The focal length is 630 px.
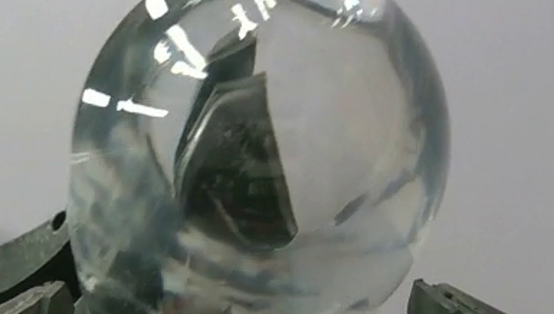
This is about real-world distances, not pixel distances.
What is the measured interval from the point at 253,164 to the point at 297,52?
1.7 cm

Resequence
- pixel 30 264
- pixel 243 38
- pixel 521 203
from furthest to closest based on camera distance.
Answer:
pixel 521 203 → pixel 30 264 → pixel 243 38

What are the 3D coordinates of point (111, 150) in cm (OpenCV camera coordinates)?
(-2.6, -0.1, 9.6)

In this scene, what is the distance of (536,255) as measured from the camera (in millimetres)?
535

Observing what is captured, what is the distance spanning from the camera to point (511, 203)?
21.11 inches

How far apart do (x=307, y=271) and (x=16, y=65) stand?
0.595 metres

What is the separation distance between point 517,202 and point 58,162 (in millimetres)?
432

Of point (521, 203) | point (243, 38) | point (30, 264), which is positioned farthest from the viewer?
point (521, 203)

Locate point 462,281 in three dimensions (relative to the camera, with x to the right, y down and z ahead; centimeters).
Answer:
(16.0, 10.8, 54.5)

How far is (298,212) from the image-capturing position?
0.092m

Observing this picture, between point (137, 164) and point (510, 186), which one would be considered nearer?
point (137, 164)

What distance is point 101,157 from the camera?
0.320 ft

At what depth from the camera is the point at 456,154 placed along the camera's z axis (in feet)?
1.775

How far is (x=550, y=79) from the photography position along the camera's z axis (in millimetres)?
528

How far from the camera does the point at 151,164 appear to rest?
0.303 ft

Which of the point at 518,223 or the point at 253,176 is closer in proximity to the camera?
the point at 253,176

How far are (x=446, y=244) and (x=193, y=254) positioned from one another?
0.481m

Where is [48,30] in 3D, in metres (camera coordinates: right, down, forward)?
(-0.226, -0.124, 0.610)

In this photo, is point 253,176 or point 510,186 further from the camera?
point 510,186

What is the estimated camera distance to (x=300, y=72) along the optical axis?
0.088m

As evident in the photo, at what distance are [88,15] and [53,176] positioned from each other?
16.4 centimetres

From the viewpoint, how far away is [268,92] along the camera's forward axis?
0.288 feet
